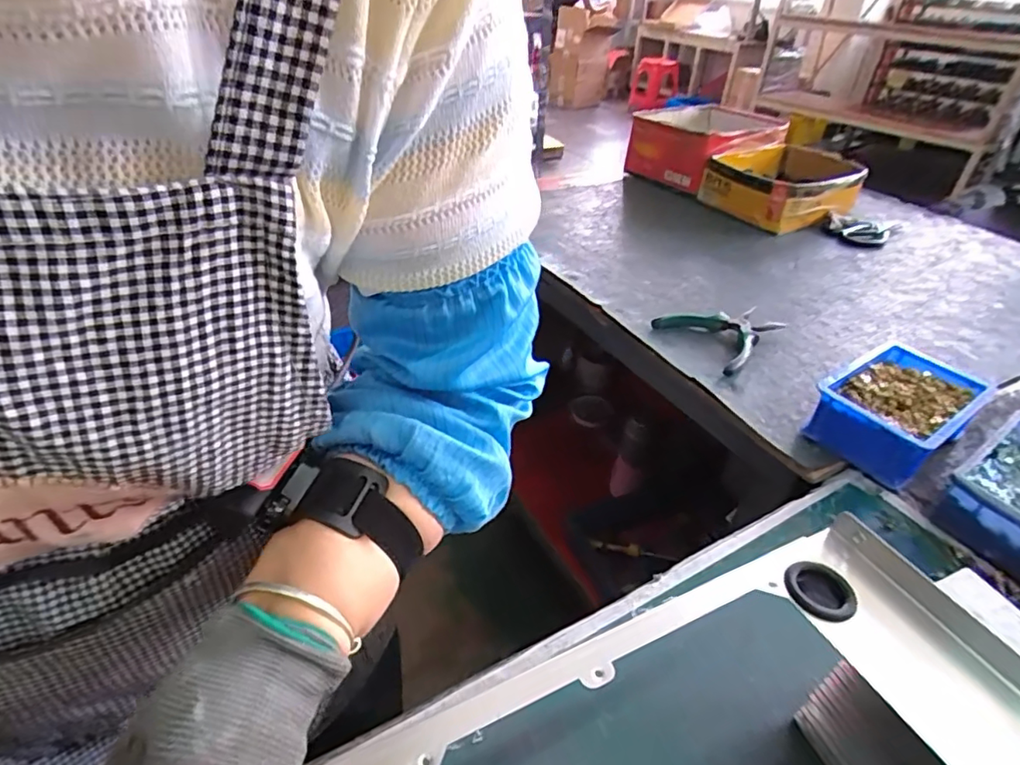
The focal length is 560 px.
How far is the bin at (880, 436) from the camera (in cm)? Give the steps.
Opposite edges: (841, 369), (954, 439)
Actual size across the line of sight ≈ 12.3 cm
Size in pixels = √((954 − 841)² + (439 − 369)²) = 133 px
Distance from the camera = focal length × actual size ÷ size in pixels = 560 × 12.3 ÷ 133 = 51.8 cm
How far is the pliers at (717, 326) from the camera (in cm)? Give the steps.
Opposite edges: (656, 317), (739, 371)
Actual size across the line of sight ≈ 11.3 cm
Size in pixels = √((739 − 656)² + (371 − 317)²) = 99 px
Distance from the camera = focal length × actual size ÷ size in pixels = 560 × 11.3 ÷ 99 = 63.9 cm
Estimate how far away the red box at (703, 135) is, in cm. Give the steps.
Opposite edges: (637, 112), (783, 141)
Actual size across the line of sight ≈ 27.9 cm
Size in pixels = √((783 − 637)² + (141 − 112)²) = 149 px
Distance from the camera = focal length × actual size ÷ size in pixels = 560 × 27.9 ÷ 149 = 104.9 cm
